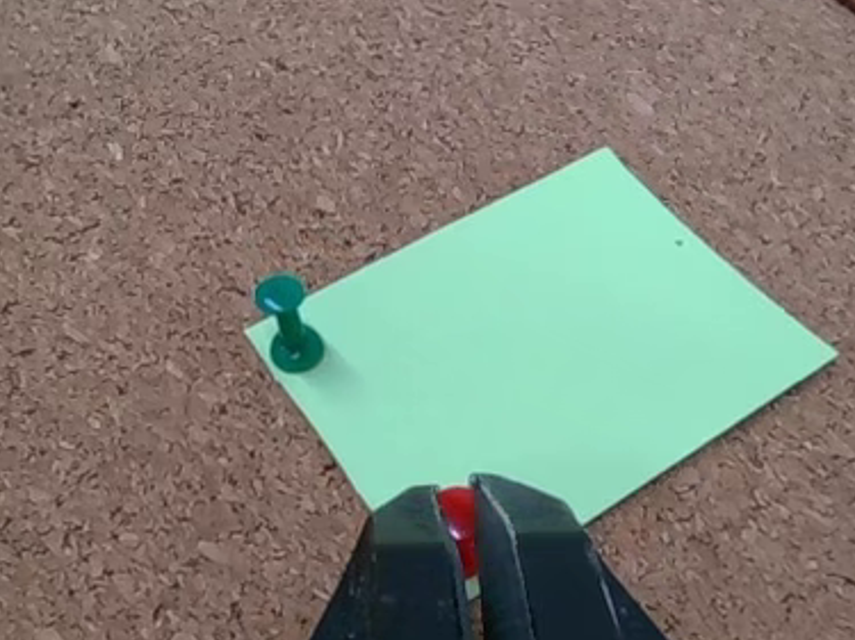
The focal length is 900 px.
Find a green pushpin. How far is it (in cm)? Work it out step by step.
Location: (288, 322)
Opposite edges: (274, 277), (303, 370)
Size in the image = sqrt((303 - 274)^2 + (370 - 277)^2) = 97 px
Real size: about 1.4 cm
Depth = focal length * real size / size in the image = 900 * 1.4 / 97 = 13.0 cm
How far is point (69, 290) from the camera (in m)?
0.130
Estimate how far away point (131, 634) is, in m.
0.104
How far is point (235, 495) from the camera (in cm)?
11.4
